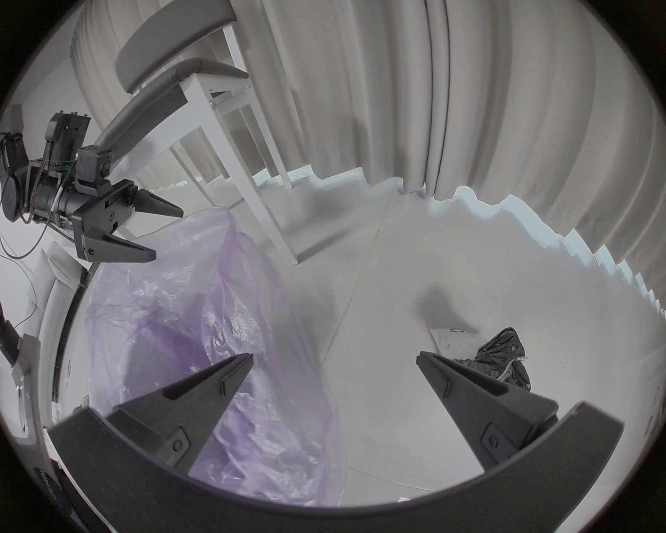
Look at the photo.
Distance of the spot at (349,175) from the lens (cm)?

about 63.5 cm

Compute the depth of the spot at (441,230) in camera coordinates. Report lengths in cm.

about 42.0 cm

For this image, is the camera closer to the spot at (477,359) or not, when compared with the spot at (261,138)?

yes

